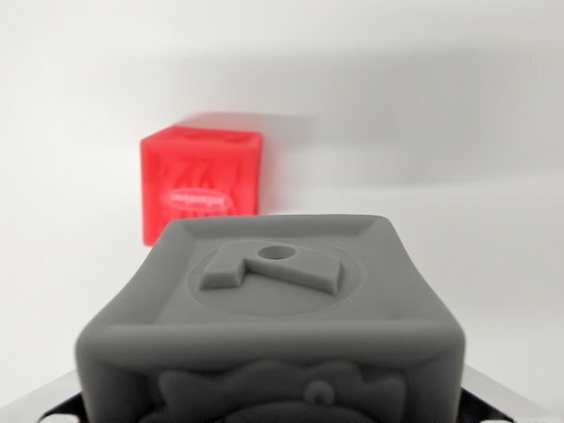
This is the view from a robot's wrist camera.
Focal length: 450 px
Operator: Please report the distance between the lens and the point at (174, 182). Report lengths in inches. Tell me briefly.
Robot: Approximately 8.4 inches.
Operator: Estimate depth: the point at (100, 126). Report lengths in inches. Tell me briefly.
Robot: 10.1 inches, roughly.
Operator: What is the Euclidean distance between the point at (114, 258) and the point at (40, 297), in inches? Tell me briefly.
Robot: ~2.2 inches
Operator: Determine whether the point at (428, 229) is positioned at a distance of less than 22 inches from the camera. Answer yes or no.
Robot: yes
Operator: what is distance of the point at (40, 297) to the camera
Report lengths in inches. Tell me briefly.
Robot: Around 11.3 inches.
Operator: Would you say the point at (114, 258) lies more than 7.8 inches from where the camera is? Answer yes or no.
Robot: yes
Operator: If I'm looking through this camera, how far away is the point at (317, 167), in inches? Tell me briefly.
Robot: The depth is 10.3 inches.
